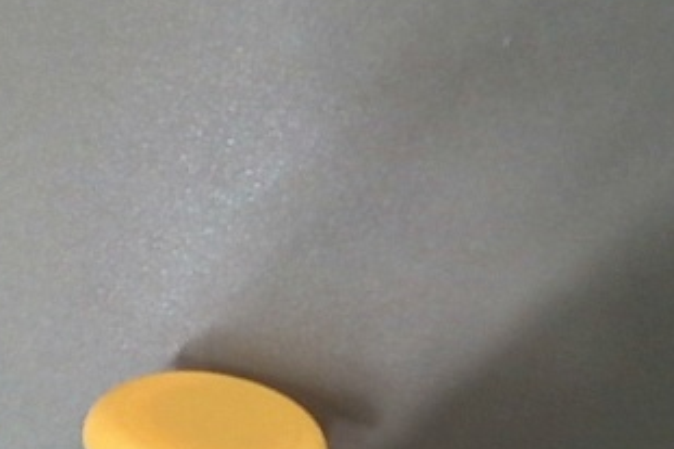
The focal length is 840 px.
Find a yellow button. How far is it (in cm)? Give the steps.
Location: (189, 441)
Endpoints: (85, 443), (323, 443)
Apparent size = 323 - 85 = 238 px
True size ~ 3.8 cm
Depth = focal length * true size / apparent size = 840 * 3.8 / 238 = 13.4 cm
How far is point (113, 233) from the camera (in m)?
0.156
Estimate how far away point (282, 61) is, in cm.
14.0
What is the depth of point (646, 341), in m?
0.133
